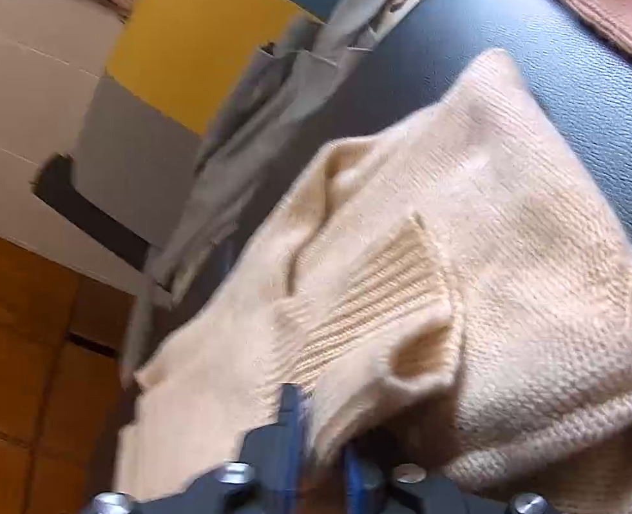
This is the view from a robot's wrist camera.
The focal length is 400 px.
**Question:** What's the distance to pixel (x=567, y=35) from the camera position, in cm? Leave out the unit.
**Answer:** 13.7

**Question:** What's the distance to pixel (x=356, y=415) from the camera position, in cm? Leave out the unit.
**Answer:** 9.0

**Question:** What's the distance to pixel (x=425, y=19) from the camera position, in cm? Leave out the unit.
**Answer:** 26.1

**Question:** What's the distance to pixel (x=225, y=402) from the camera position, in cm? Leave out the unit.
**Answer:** 20.4

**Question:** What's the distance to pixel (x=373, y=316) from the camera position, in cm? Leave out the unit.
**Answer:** 13.3

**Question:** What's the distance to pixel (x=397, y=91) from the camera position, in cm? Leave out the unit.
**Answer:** 24.7

